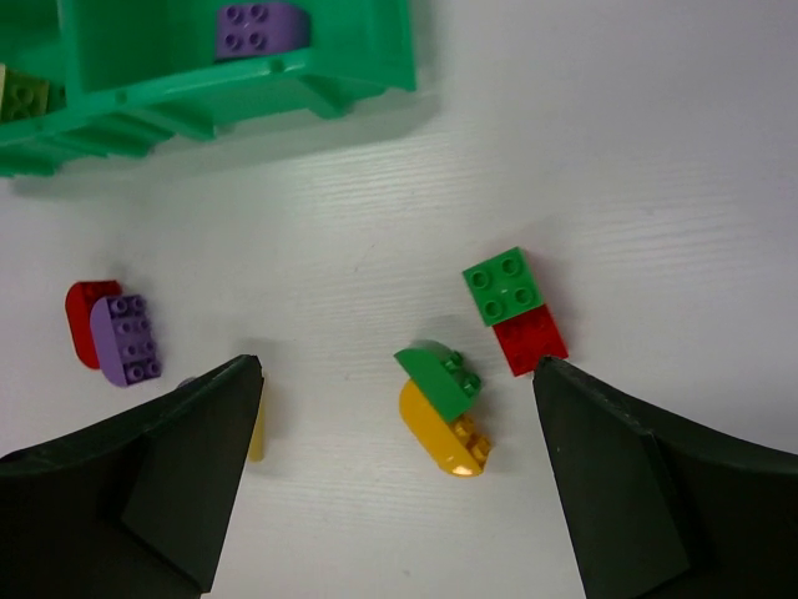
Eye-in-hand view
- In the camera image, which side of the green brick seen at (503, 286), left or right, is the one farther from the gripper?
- right
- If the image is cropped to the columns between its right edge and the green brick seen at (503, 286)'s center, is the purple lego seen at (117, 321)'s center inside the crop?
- no
